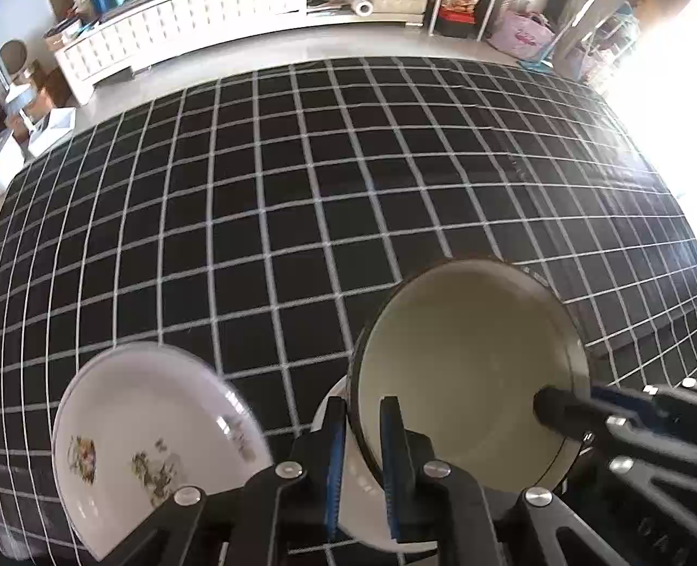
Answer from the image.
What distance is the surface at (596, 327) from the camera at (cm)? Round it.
23 centimeters
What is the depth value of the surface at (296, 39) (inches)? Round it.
45 inches
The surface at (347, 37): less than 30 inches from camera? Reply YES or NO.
NO
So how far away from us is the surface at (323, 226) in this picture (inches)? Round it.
10 inches
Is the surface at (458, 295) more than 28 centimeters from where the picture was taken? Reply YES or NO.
NO
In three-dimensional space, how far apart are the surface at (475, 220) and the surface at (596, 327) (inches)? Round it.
6 inches
